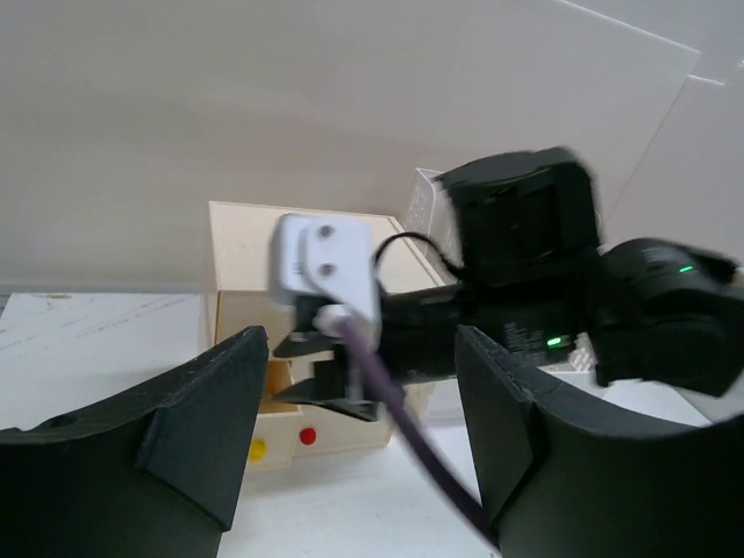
[request] Relative to my fingertips, how far to the side is the yellow knob? Give it in m. No need to be exact. Format: JSON Positive means right.
[reply] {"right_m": -0.09}
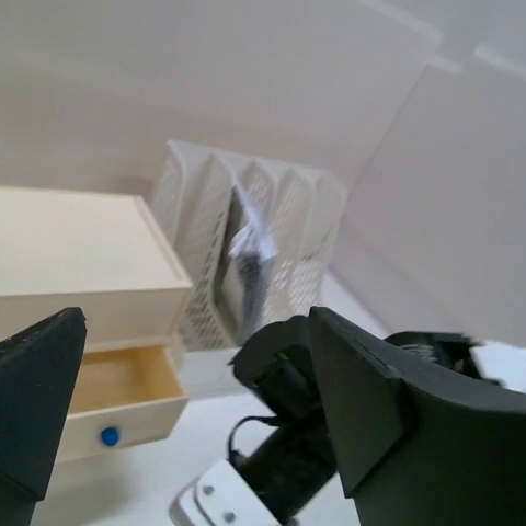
[request] Relative to my fingertips, how far to the side is the blue knob? Give it in m. No need to be exact. Format: JSON Count right as positive.
[reply] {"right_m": -0.09}
